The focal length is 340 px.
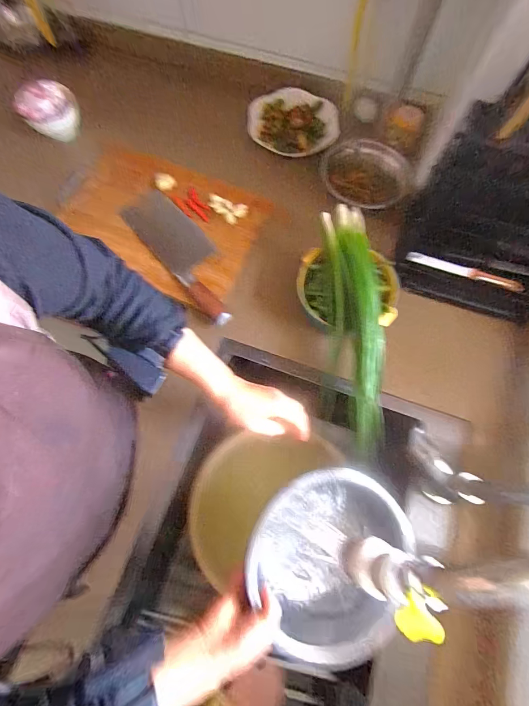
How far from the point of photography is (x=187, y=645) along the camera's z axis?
35.5 cm

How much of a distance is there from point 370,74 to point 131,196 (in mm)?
567

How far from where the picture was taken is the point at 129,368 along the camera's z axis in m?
0.383

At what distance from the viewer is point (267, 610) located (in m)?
0.398

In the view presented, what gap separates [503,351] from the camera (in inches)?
25.07

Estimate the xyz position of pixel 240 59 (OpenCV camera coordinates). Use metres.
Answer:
(-0.056, -0.680, 0.782)

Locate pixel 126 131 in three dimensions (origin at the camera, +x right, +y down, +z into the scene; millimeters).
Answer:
(-410, -657, 1000)

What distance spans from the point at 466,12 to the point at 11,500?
0.885m

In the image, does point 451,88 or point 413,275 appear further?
point 451,88

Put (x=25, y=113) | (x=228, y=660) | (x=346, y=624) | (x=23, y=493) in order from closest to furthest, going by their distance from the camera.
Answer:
(x=23, y=493) → (x=228, y=660) → (x=346, y=624) → (x=25, y=113)

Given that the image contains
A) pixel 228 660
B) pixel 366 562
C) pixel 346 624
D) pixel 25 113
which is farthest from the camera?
pixel 25 113

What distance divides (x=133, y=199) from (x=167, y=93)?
0.482m

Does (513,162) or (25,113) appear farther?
(25,113)

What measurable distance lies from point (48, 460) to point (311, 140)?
0.751m

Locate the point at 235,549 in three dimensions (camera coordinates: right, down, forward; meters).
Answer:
(-0.049, 0.331, 0.569)

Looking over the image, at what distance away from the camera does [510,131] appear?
17.39 inches

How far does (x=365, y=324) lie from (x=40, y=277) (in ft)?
1.314

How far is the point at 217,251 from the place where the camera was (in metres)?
0.633

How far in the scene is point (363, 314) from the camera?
0.500 metres

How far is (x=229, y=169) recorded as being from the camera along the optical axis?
1067mm

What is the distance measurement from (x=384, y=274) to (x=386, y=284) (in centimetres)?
2.0

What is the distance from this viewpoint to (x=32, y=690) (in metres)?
0.287
